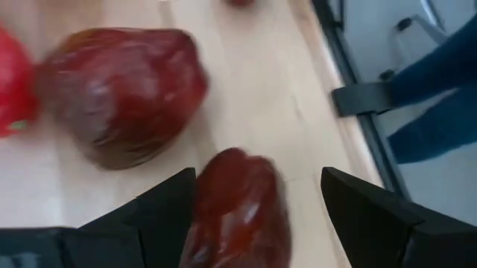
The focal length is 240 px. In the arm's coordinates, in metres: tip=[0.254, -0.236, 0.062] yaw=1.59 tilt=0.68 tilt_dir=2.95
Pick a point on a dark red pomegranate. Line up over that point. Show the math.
Dark red pomegranate: pixel (123, 92)
Where the gripper would land: (236, 192)
Offset right in the picture ≈ -0.066 m
Offset up in the picture ≈ 0.040 m
Picture right, in the arm's axes = (cos(yaw), sin(yaw)) = (cos(1.59), sin(1.59)) = (-0.019, 1.000)
Picture up, in the arm's axes = (-sin(yaw), cos(yaw)) = (-1.000, -0.019)
Move = offset right * picture right + offset up * picture up = -0.066 * (-0.019, 1.000) + 0.040 * (-1.000, -0.019) = (-0.039, -0.067) m
Target = tip + move = (0.254, -0.236) + (-0.039, -0.067) = (0.215, -0.303) m
Distance to move = sqrt((-0.039)^2 + (-0.067)^2) = 0.078 m
Already lined up (within 0.02 m)? 0.078 >= 0.02, so no
